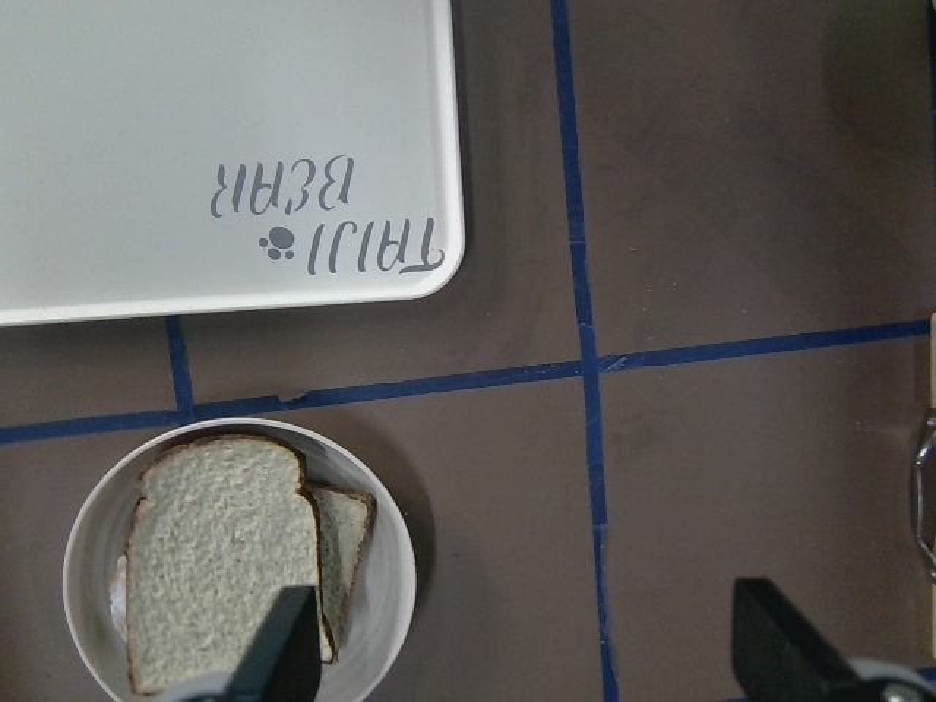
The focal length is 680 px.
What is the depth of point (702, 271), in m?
0.425
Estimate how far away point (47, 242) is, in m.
0.391
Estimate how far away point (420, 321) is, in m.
0.415
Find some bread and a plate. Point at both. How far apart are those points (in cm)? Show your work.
Bread: pixel (225, 519), depth ~ 38.2 cm
Plate: pixel (385, 591), depth ~ 42.2 cm
Offset in the image plane ~ 10.0 cm
Depth offset = 42.2 - 38.2 = 4.0 cm
Total distance = sqrt(offset in the image plane**2 + depth offset**2) = sqrt(10.0**2 + 4.0**2) = 10.8 cm
